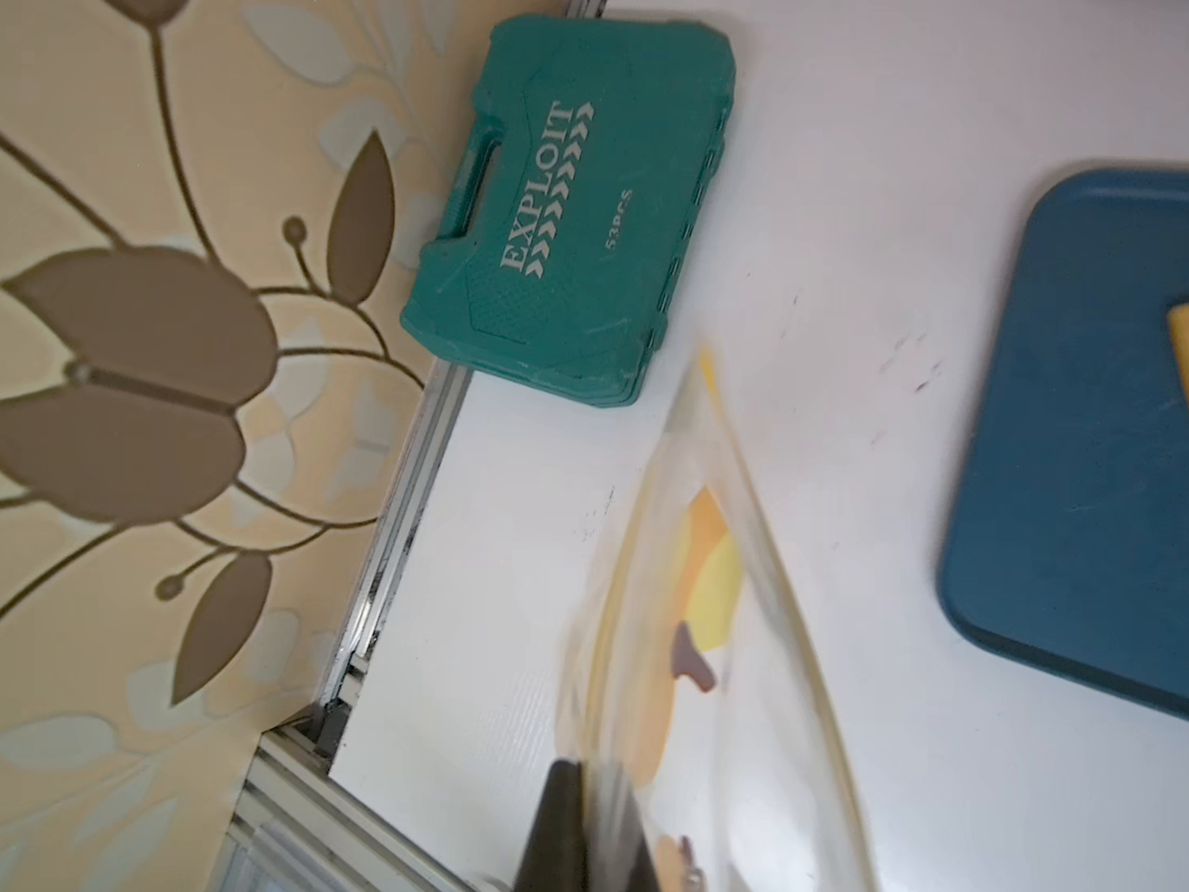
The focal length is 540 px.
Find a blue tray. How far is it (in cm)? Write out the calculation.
Location: (1153, 562)
Opposite edges: (1152, 170), (1152, 705)
Apparent span = 705 - 170 = 535 px
Physical span ≈ 27.6 cm
Depth = focal length * physical span / apparent span = 540 * 27.6 / 535 = 27.9 cm
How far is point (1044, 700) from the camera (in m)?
0.301
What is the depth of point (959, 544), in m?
0.318
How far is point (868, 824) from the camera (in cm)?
32.4
